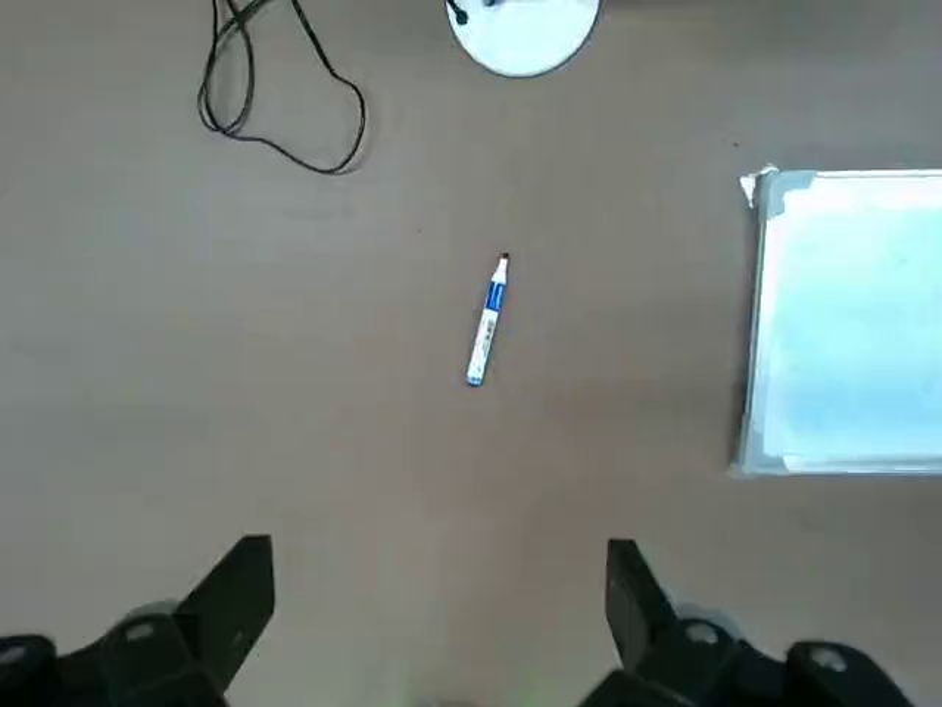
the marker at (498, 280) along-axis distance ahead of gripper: 42.0 cm
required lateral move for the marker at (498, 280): right
